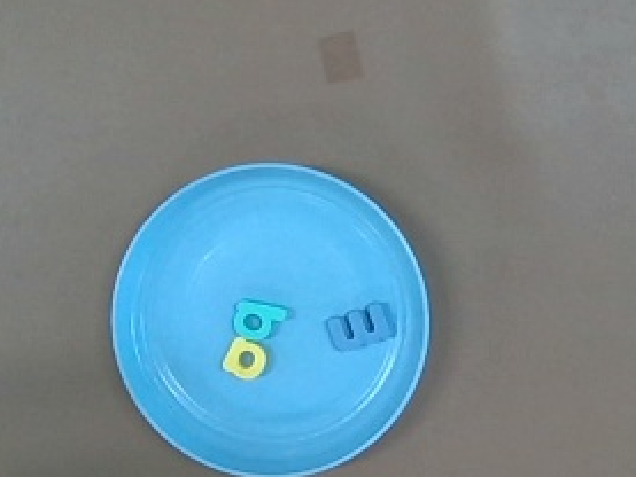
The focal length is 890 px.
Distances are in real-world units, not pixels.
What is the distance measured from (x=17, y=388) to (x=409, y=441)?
0.260 metres

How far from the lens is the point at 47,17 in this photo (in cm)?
57.6

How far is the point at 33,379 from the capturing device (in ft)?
1.946

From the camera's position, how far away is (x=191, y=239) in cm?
56.8

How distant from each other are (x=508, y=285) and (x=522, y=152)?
85mm

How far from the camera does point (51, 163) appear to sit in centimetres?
58.2

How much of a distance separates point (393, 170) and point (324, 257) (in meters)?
0.070

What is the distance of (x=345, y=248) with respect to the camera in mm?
564

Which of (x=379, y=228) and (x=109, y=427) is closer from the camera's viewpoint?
(x=379, y=228)

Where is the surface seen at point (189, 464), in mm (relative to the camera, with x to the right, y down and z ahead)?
(-84, 148, 588)

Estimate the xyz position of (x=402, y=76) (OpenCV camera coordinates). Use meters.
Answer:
(0.054, -0.102, 0.559)

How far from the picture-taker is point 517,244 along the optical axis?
22.05 inches

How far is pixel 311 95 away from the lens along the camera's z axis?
1.852 ft

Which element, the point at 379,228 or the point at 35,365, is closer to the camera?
the point at 379,228

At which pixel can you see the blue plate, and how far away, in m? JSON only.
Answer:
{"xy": [212, 255], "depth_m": 0.572}

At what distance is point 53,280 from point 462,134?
0.920 ft

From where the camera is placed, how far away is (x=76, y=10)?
57.4 centimetres
